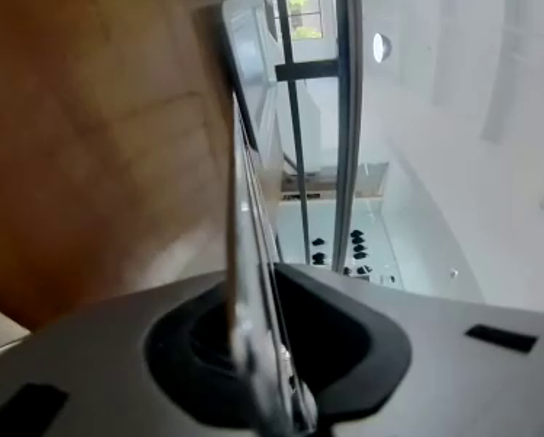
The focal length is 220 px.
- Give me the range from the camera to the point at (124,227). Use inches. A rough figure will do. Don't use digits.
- Four inches
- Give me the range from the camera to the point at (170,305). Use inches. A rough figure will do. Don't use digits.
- Three inches
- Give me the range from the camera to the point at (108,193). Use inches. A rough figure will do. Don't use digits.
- Four inches
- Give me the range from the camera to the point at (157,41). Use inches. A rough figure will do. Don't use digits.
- Four inches
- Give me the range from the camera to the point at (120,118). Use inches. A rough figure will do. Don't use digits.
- Three inches
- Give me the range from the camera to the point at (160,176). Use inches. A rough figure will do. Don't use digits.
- Five inches
